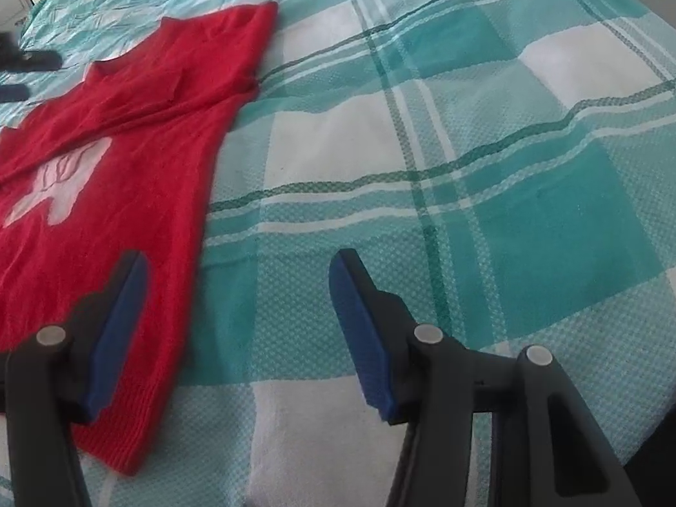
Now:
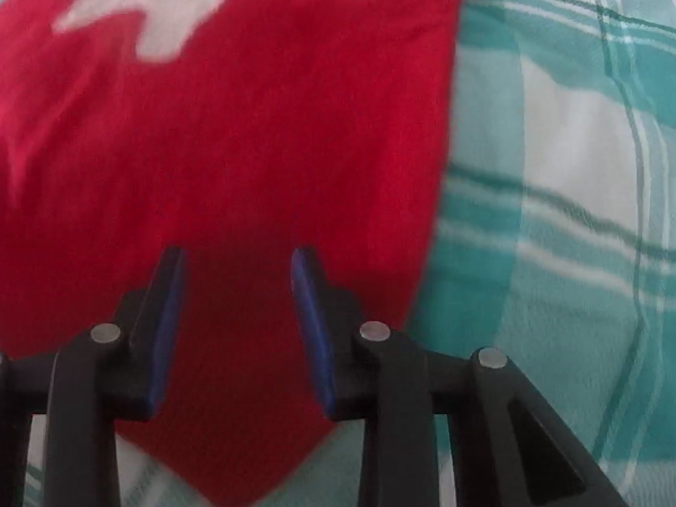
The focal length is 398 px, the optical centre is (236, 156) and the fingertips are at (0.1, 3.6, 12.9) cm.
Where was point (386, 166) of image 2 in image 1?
[175, 223]
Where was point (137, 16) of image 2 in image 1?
[48, 201]
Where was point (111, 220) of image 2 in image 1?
[39, 313]
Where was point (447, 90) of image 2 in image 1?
[212, 162]
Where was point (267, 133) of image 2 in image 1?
[113, 234]
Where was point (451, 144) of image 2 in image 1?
[213, 191]
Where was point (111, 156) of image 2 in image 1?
[37, 281]
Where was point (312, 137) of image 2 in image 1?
[137, 225]
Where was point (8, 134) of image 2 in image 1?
out of view
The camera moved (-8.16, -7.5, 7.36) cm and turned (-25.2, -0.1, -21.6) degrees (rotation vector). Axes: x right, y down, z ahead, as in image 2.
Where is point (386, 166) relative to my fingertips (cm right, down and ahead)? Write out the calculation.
Match in image 1: (175, 223)
Lens distortion: small
With the camera's turn undone = (175, 223) rotated by (25.2, 0.1, 21.6) degrees = (186, 20)
Disparity in x = 186 - 386 = -200 px
Pixels from centre = 186 - 236 = -50 px
Depth = (focal length * move right - pixels from centre * move ahead) / disparity = (398 * (-8.16) - (-50) * 7.36) / (-200) = (-3247.68 - (-368)) / (-200) = -2879.68 / (-200) = 14.4 cm
Right of the camera: about 5.7 cm
Down from the camera: about 0.4 cm
From the fingertips = (right, down, depth) - fingertips = (5.7, 0.4, 14.4) - (0.1, 3.6, 12.9) = (5.6, -3.2, 1.5) cm
Between the fingers? no
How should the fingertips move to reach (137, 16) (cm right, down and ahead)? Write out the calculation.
Match in image 1: (48, 201)
Lens distortion: too large to triangulate
Estimated depth: about 21.5 cm
Right of the camera: about -5.7 cm
Down from the camera: about -8.1 cm
From the fingertips = (right, down, depth) - fingertips = (-5.7, -8.1, 21.5) - (0.1, 3.6, 12.9) = (-5.8, -11.7, 8.6) cm
Between the fingers? no
